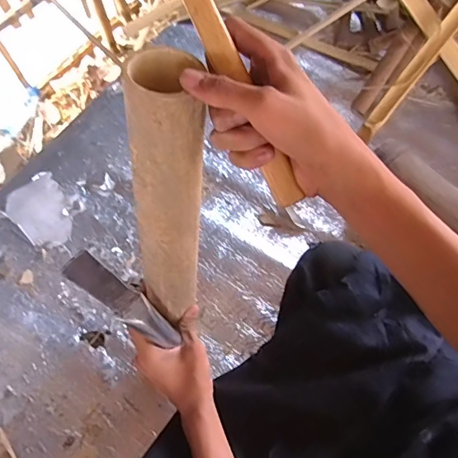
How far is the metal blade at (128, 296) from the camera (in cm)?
52.8
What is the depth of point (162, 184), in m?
0.447
